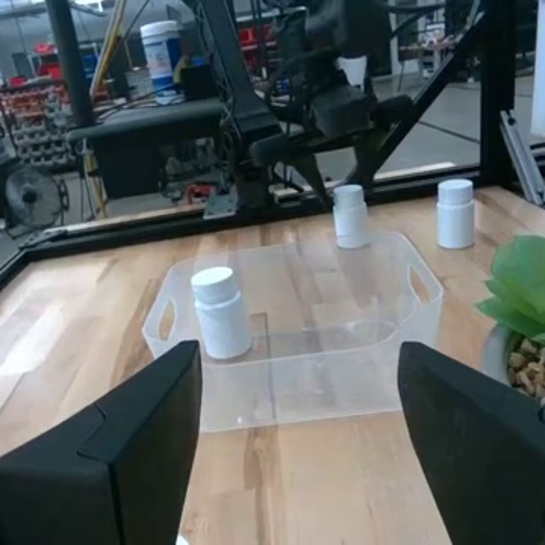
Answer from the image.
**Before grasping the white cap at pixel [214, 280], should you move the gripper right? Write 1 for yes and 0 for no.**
0

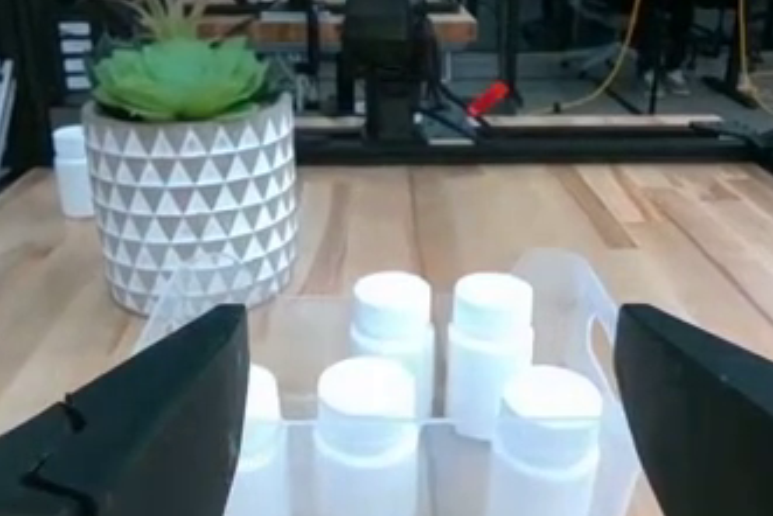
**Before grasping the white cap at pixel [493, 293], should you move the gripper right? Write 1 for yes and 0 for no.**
1

